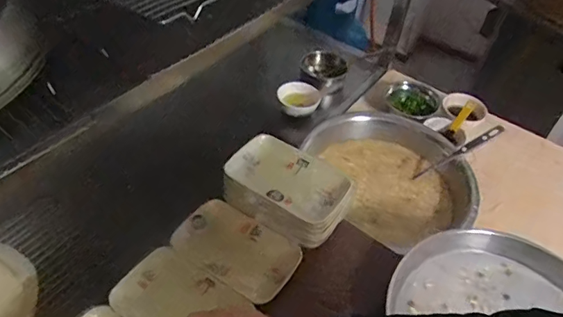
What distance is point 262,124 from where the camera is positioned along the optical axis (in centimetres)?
113.0

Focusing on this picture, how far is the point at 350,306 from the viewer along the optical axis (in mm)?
672

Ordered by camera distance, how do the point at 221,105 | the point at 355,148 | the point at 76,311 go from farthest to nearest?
the point at 221,105 > the point at 355,148 > the point at 76,311

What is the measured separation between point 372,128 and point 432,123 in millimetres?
170

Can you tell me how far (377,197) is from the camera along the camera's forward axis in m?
0.94

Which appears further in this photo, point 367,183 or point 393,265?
point 367,183

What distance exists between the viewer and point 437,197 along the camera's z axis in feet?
3.03

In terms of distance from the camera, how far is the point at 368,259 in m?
0.72

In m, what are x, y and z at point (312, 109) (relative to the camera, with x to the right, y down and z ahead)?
(0.079, -0.123, 1.135)

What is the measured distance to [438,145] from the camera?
39.62 inches

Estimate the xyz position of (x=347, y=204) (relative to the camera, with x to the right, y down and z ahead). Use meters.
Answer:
(0.102, 0.070, 0.699)

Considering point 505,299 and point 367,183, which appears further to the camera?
point 367,183

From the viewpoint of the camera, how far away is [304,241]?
0.69 meters

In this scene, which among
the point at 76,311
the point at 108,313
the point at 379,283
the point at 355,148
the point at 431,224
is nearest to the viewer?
the point at 108,313

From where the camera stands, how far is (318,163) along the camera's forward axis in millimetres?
754

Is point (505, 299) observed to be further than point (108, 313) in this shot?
Yes

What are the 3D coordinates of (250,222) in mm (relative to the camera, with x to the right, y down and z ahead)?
(-51, 104, 735)

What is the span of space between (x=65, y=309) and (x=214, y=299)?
1.050 ft

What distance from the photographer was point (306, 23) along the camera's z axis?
1481mm

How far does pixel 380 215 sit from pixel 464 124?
0.38 meters

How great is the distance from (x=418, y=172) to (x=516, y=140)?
0.32 meters

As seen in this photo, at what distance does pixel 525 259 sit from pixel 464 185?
0.21 metres

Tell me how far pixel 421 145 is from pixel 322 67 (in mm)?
384
